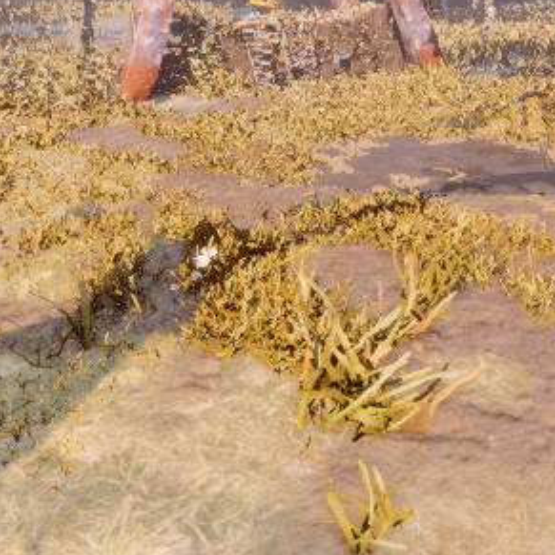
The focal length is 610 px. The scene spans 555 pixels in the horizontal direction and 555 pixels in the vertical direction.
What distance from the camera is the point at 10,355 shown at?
747cm

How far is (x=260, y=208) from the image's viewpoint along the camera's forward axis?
12.3 meters

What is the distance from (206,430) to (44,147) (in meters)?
13.1

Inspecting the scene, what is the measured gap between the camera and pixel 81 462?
19.0 ft

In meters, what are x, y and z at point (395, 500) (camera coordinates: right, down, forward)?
(0.96, 1.77, 5.33)

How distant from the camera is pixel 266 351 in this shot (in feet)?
23.8

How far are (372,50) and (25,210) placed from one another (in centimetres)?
2428

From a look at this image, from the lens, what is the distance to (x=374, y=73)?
101ft

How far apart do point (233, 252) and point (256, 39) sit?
22510 millimetres

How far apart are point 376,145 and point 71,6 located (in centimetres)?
6776

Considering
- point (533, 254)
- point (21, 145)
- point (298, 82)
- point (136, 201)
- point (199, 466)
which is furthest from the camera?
point (298, 82)

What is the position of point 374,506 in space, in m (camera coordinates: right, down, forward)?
(0.72, 1.66, 4.86)

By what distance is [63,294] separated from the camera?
29.4 ft

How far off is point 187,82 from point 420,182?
55.0 feet

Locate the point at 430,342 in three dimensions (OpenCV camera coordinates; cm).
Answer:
(181, 72, 748)

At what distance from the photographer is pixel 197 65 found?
27898mm

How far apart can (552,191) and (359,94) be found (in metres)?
13.0

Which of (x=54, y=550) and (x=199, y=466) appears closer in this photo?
(x=54, y=550)

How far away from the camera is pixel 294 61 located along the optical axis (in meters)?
30.3

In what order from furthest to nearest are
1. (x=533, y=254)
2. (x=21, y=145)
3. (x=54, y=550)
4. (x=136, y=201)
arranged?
1. (x=21, y=145)
2. (x=136, y=201)
3. (x=533, y=254)
4. (x=54, y=550)

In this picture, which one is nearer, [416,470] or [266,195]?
[416,470]

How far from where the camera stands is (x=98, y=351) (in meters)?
7.50
